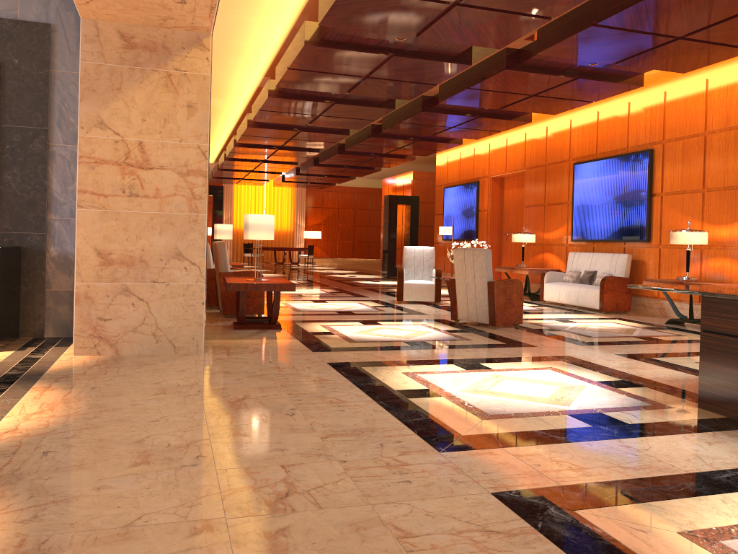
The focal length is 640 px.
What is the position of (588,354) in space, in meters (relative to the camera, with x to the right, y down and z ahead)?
(2.06, 0.97, 6.00)

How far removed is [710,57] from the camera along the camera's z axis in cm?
750

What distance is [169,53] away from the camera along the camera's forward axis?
17.6 ft

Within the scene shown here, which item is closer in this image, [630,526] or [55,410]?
[630,526]

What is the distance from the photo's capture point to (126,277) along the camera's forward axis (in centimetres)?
530

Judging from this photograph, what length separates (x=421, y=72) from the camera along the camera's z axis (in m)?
8.50

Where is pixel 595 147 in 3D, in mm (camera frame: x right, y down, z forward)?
(4016, -1840, 11316)

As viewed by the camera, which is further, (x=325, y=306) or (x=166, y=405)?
(x=325, y=306)

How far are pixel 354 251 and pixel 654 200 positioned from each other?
862 inches

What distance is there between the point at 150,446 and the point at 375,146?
41.4 feet

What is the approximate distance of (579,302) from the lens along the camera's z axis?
34.3 feet

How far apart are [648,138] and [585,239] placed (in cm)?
214

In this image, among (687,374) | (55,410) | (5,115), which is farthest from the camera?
(5,115)

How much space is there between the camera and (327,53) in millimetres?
7753

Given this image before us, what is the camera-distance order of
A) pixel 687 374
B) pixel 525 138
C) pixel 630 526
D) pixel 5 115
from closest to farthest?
pixel 630 526 < pixel 687 374 < pixel 5 115 < pixel 525 138

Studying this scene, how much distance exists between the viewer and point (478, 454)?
9.92 ft

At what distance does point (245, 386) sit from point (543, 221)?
9709 mm

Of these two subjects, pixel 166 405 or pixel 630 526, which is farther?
pixel 166 405

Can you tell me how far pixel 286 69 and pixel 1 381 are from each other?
5660mm

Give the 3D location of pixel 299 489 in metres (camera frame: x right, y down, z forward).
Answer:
(-0.28, 0.94, 2.53)

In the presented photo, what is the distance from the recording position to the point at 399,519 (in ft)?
7.48

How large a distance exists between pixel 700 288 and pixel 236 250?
26505mm

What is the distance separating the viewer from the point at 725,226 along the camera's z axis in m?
8.63
